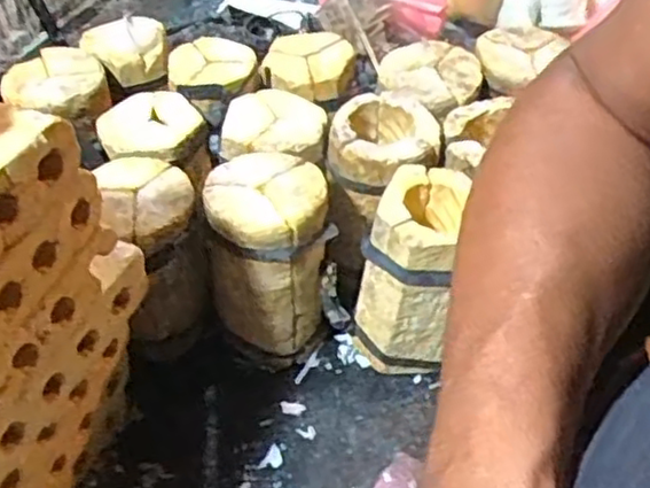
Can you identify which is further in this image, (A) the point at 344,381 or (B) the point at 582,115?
(A) the point at 344,381

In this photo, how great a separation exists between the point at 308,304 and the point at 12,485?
0.830 feet

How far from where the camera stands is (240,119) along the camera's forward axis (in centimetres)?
63.3

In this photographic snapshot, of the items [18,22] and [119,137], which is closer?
[119,137]

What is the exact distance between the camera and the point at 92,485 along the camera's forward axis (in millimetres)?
582

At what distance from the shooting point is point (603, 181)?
1.138 feet

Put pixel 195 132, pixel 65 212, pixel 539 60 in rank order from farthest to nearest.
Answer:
pixel 539 60 > pixel 195 132 > pixel 65 212

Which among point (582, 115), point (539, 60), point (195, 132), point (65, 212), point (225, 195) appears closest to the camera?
point (582, 115)

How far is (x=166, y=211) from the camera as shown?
21.88 inches

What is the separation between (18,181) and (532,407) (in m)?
0.262

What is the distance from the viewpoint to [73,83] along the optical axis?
0.661 metres

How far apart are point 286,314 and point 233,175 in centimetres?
11.6

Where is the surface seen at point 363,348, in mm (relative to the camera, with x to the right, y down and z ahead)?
(32, 87, 652)

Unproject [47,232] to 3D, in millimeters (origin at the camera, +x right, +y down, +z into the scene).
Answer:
(-150, -6, 416)

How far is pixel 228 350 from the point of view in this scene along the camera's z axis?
2.160 ft

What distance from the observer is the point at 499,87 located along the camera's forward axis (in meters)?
0.691

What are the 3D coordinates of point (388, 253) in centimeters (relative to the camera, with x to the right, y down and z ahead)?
(4.5, 0.7, 56.1)

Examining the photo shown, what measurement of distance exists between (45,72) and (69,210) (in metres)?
0.291

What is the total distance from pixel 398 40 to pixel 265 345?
462 mm

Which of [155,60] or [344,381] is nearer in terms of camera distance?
[344,381]

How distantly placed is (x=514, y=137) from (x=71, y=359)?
11.54 inches

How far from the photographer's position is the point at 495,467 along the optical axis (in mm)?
263

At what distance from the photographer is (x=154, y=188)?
57.0 centimetres
